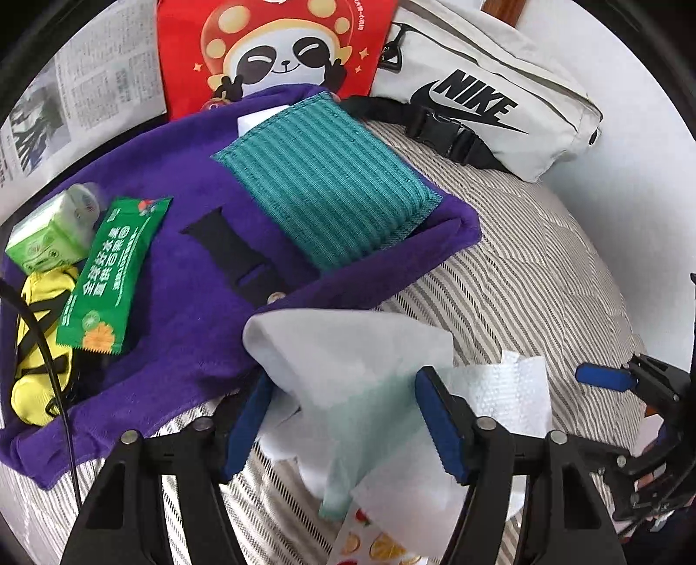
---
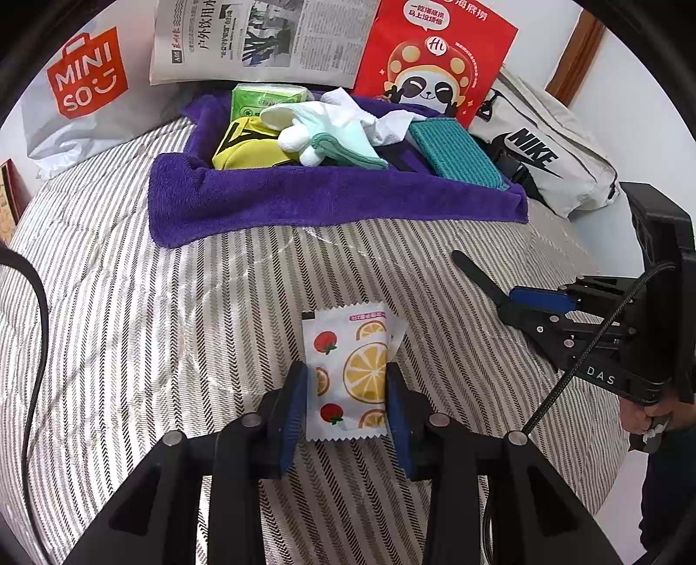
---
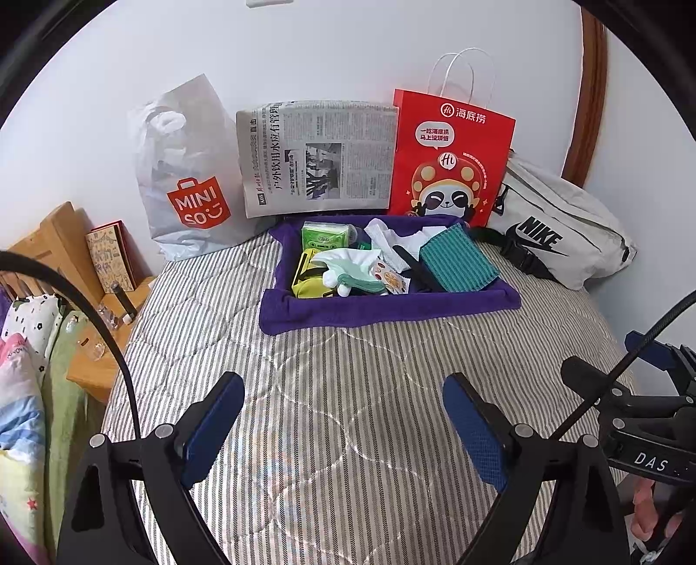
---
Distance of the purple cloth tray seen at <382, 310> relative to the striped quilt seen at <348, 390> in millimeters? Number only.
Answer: 113
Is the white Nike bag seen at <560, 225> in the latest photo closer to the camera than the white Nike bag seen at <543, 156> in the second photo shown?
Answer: no
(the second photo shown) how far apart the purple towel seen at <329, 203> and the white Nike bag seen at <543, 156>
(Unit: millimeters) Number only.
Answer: 428
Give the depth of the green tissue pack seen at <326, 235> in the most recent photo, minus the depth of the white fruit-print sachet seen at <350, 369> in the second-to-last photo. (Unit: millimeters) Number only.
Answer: 289
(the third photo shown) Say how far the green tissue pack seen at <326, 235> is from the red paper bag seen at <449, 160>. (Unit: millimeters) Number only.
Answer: 270
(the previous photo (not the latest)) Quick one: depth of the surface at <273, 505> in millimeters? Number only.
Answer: 88
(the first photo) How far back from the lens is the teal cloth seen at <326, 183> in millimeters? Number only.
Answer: 141
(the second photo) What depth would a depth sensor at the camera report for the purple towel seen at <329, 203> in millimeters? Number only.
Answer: 170
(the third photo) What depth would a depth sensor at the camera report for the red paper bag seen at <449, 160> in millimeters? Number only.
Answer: 415
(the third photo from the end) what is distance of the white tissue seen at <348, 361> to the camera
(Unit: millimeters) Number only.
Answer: 97
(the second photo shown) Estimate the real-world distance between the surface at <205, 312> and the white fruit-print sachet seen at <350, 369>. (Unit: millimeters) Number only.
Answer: 81
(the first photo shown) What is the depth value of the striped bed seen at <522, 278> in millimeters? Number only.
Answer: 191
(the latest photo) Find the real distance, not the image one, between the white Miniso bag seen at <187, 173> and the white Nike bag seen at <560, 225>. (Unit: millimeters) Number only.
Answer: 660
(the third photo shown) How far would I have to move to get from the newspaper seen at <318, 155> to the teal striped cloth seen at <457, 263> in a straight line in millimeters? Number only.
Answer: 290
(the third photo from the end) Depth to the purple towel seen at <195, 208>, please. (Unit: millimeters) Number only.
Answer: 158
